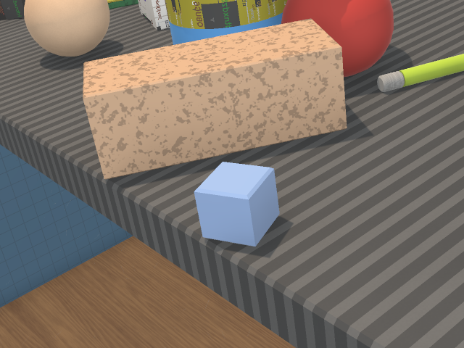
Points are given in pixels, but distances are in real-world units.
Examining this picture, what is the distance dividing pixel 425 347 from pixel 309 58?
17.3cm

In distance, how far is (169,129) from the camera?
1.175ft

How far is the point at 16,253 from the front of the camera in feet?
4.62

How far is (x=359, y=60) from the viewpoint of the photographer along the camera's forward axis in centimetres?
41.5

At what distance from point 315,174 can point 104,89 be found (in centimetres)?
11.5

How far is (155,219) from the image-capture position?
13.14 inches

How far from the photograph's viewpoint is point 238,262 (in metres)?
0.29

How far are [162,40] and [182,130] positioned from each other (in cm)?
22.2

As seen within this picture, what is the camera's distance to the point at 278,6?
1.452ft

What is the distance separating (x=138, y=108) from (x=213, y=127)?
0.04 metres

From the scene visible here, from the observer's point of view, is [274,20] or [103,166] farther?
[274,20]

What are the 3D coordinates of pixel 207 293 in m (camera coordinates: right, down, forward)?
(-0.048, 0.239, 1.367)

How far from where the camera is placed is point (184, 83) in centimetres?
34.8

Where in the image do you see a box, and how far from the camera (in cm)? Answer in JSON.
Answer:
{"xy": [214, 96], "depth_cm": 35.4}

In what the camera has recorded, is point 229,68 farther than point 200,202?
Yes

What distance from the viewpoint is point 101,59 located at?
38.8 centimetres

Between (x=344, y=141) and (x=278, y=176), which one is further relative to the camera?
(x=344, y=141)

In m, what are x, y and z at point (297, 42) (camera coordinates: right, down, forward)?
(0.035, -0.071, 0.368)
